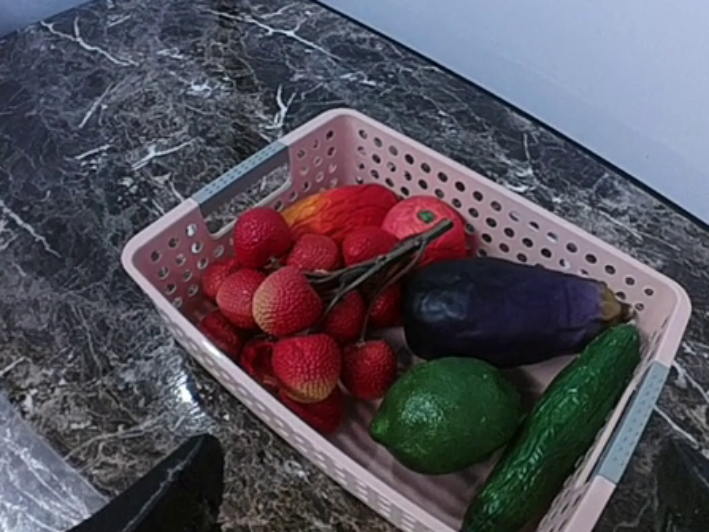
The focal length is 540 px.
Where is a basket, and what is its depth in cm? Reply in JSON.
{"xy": [341, 148], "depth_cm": 42.4}
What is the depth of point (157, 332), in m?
0.341
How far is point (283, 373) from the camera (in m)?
0.270
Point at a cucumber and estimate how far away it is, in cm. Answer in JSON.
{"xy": [559, 431], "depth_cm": 27.5}
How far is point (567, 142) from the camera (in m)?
0.562
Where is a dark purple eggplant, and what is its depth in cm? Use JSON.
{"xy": [500, 312], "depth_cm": 30.8}
